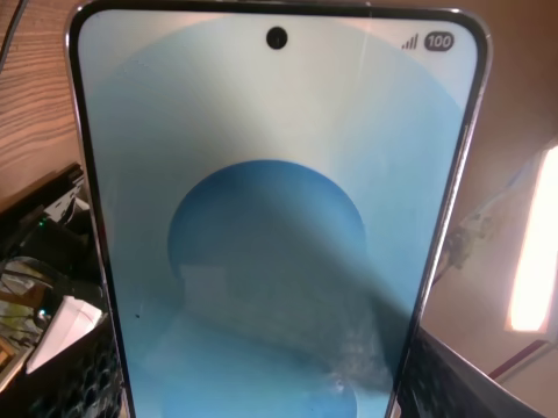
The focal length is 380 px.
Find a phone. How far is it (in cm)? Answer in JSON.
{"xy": [277, 114], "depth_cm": 6.8}
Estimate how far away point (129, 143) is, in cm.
7.2
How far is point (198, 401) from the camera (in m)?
0.097
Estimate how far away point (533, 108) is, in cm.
177.7
